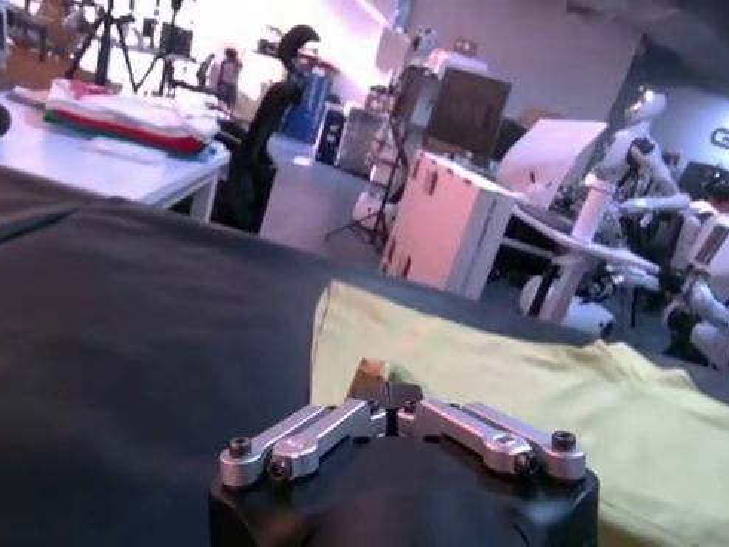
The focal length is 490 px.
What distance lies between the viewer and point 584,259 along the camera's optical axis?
62.37 inches

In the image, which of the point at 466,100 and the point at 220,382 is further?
the point at 466,100

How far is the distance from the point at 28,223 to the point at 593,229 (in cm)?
145.0

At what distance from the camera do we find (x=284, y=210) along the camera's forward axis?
376.7 cm

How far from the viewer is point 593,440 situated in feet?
1.44

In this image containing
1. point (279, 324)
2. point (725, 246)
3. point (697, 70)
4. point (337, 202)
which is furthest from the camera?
point (697, 70)

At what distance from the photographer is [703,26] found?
587.8cm

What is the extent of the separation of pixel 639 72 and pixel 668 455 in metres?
7.22

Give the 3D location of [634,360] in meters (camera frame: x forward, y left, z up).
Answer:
(0.658, -0.368, -0.118)

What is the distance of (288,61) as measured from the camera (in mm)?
1821

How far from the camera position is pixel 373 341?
48.5 centimetres

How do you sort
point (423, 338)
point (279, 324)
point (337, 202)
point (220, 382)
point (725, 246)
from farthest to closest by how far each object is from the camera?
point (337, 202) → point (725, 246) → point (423, 338) → point (279, 324) → point (220, 382)

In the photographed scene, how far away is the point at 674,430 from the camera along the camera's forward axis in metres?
0.50

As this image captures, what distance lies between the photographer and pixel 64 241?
0.48 meters

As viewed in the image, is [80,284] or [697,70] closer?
[80,284]

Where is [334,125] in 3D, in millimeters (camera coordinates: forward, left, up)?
(6662, 405, 2010)

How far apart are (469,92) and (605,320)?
1.60m

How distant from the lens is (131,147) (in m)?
0.88

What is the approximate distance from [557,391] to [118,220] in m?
0.53

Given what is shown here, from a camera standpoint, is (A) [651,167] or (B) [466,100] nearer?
(B) [466,100]

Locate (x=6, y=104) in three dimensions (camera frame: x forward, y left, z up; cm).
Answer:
(90.7, 66.8, 31.4)

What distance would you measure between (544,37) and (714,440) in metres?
6.96

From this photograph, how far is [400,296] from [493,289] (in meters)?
3.10
